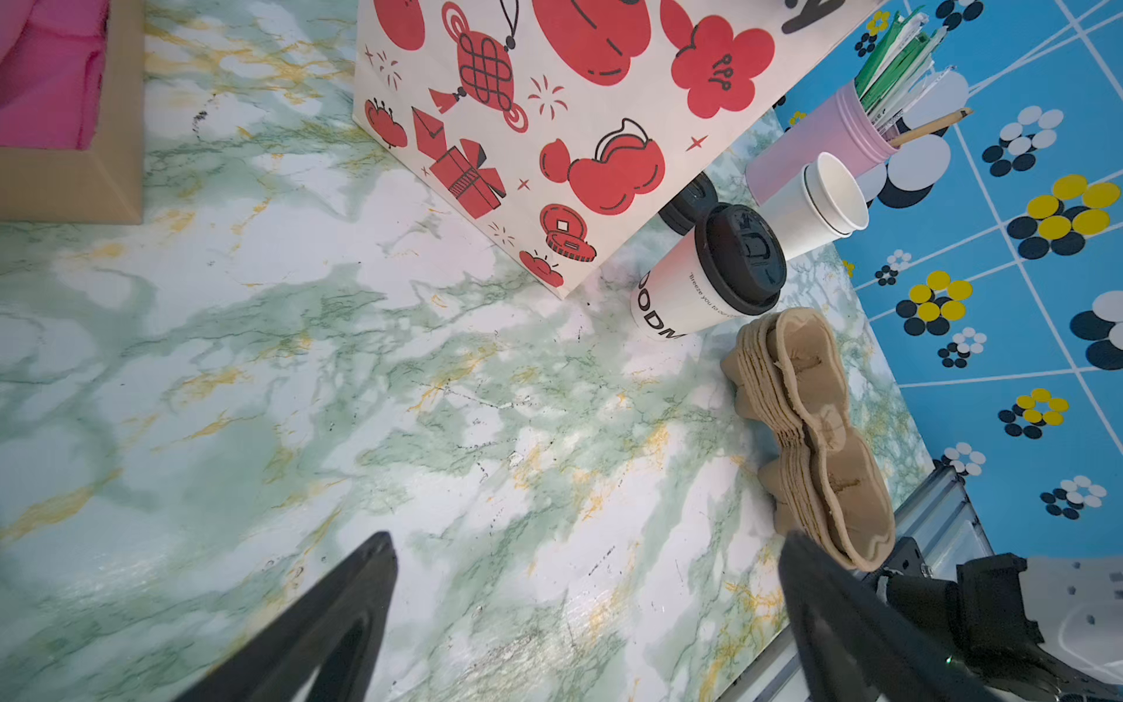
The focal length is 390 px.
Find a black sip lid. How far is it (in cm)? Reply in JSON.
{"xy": [743, 261], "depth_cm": 28.1}
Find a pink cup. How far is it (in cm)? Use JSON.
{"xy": [836, 130], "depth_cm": 48.0}
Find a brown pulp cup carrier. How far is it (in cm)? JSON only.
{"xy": [824, 481], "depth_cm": 32.2}
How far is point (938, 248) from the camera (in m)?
0.608
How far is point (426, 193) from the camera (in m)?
0.311
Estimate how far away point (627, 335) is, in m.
0.369
